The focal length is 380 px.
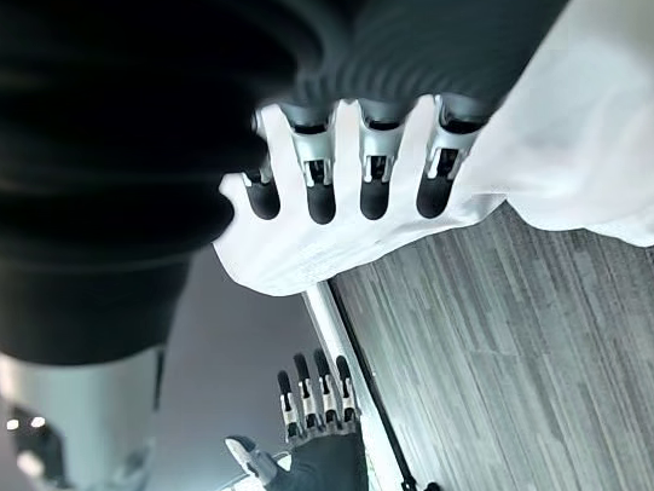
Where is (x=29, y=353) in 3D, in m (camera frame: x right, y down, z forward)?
(-0.049, 0.018, 0.061)

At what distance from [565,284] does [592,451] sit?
0.39 m

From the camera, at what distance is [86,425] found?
0.223 ft

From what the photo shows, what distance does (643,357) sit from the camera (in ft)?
2.25

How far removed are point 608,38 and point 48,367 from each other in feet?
0.63

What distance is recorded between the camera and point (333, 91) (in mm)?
82

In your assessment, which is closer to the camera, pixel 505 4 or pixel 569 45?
pixel 505 4

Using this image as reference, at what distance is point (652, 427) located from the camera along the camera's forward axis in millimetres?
697

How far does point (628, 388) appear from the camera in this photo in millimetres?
725

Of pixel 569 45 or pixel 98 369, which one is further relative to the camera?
pixel 569 45

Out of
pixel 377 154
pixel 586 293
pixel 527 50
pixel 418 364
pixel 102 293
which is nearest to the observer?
pixel 102 293

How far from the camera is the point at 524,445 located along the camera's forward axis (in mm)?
1023

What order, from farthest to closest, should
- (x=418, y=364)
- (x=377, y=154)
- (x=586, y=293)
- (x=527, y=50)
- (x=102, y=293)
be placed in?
1. (x=418, y=364)
2. (x=586, y=293)
3. (x=377, y=154)
4. (x=527, y=50)
5. (x=102, y=293)

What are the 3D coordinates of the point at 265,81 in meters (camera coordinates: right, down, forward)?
(-0.009, -0.025, 0.060)

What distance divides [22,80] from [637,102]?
0.19m

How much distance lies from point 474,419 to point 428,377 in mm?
232

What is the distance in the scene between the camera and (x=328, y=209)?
187mm

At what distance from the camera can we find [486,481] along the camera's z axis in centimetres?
123.5

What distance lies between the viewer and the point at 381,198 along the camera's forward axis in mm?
171

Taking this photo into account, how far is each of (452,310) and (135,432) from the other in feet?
3.84

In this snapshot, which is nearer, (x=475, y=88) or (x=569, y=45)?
(x=475, y=88)

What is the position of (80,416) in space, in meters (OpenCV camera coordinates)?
(-0.045, 0.031, 0.067)

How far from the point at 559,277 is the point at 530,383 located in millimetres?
319
